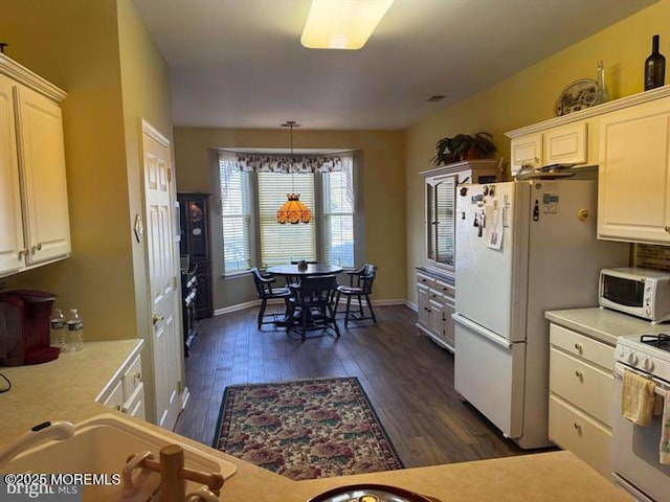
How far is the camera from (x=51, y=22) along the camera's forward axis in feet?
7.11

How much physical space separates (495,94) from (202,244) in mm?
4263

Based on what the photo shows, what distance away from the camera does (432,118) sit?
5.93m

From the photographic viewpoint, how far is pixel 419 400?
3.66 metres

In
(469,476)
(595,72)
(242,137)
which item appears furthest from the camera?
(242,137)

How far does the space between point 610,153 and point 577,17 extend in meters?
0.96

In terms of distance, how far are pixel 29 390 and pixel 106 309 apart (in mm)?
643

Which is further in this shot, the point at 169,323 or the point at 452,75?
the point at 452,75

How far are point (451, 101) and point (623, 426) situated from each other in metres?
3.95

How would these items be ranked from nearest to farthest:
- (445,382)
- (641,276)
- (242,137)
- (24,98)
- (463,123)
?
(24,98)
(641,276)
(445,382)
(463,123)
(242,137)

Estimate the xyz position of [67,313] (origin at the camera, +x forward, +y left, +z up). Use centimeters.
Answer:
(229, 138, -32)

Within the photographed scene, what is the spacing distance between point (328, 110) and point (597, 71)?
3.02 metres

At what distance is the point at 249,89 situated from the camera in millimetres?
4340

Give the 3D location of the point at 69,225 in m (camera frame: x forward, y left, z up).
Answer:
(2.25, 1.34, 0.13)

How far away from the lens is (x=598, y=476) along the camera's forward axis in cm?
113

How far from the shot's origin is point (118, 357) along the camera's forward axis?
6.82 feet

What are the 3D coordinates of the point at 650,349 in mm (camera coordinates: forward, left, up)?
(2006, -1425, -447)

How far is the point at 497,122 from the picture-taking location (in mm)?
4422

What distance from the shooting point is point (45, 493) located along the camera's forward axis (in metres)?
0.90

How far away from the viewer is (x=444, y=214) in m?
5.02

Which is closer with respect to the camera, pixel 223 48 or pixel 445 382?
pixel 223 48

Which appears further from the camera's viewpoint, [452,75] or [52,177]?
[452,75]

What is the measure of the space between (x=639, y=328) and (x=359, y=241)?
501cm
